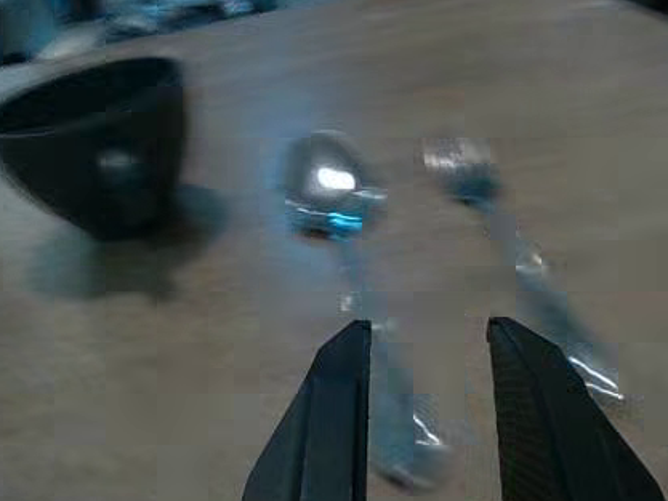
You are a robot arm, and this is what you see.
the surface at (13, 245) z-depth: 32 cm.
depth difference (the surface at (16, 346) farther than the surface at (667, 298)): 5 cm.
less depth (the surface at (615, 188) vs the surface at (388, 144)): The surface at (615, 188).
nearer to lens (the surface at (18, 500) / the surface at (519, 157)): The surface at (18, 500).
